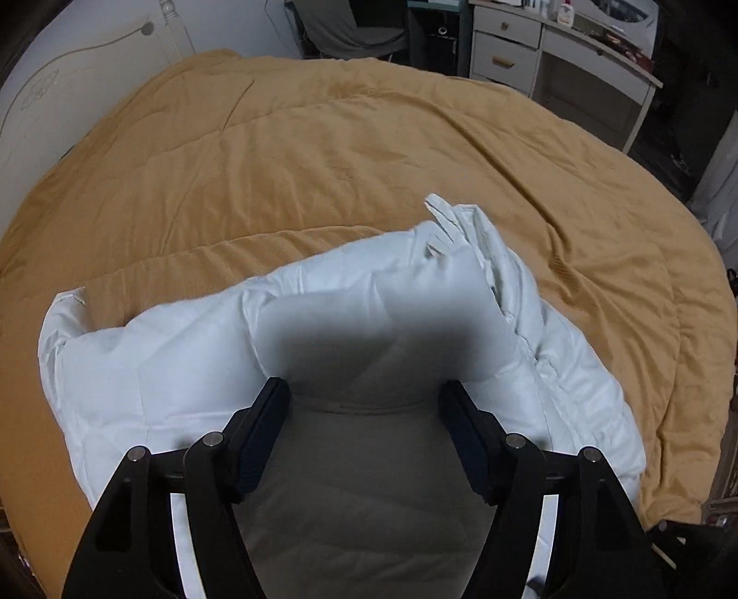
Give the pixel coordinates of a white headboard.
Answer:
(92,69)

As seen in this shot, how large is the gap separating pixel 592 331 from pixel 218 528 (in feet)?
0.90

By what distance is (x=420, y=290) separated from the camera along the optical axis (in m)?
0.12

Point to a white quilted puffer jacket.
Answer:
[161, 360]

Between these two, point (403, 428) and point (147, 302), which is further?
point (147, 302)

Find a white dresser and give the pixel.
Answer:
(507, 55)

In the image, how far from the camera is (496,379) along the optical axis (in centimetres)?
11.5

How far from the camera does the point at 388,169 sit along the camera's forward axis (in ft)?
0.91

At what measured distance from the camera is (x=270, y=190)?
286mm

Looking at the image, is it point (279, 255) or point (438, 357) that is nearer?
point (438, 357)

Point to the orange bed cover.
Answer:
(322, 161)

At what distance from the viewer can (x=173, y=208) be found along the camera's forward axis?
319 millimetres

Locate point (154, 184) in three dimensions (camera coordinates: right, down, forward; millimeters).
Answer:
(-377, -219, 369)

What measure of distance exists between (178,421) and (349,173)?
0.895 ft

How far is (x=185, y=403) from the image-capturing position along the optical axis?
0.370 ft

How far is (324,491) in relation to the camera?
10.2 cm

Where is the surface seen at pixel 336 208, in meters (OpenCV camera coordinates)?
(-0.028, -0.094, 0.260)

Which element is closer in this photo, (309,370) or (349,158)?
(309,370)

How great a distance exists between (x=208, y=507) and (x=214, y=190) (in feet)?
1.22

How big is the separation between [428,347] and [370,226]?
0.526 ft

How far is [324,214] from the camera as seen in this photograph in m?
0.26
